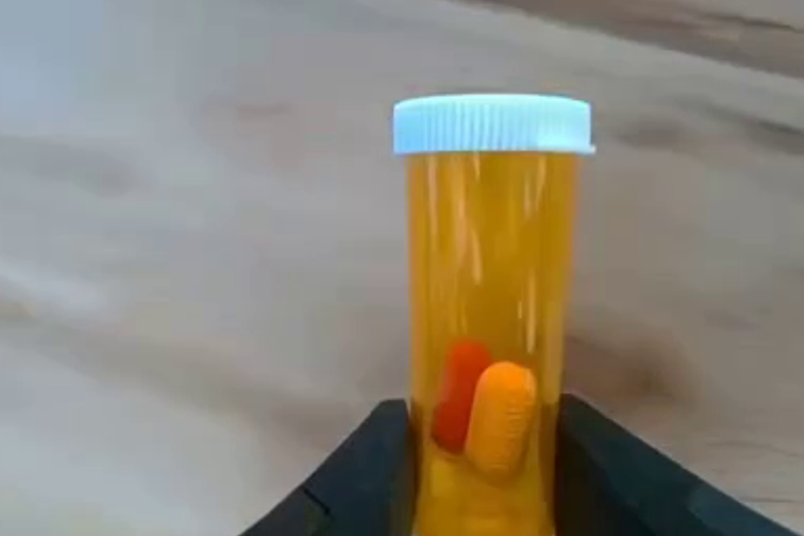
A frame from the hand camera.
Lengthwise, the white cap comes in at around 2.6 cm.
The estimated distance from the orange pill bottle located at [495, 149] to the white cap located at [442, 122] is 0.8 cm.
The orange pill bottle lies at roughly 8.6 cm from the camera.
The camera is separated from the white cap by 8.8 cm.
